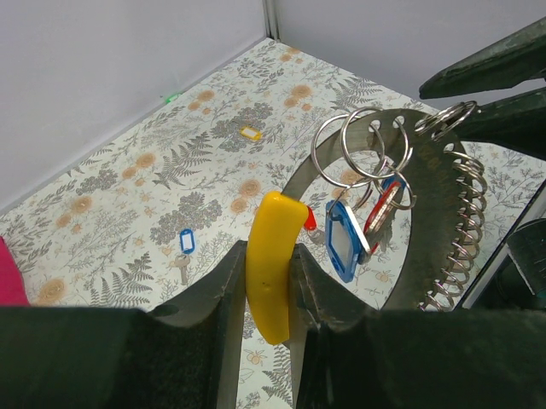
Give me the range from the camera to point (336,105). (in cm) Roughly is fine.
70 cm.
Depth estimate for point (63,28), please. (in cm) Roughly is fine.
57 cm.
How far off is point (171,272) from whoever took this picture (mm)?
525 mm.
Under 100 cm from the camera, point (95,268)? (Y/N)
Y.
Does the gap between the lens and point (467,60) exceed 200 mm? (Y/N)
N.
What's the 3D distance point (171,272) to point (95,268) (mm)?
134 mm.
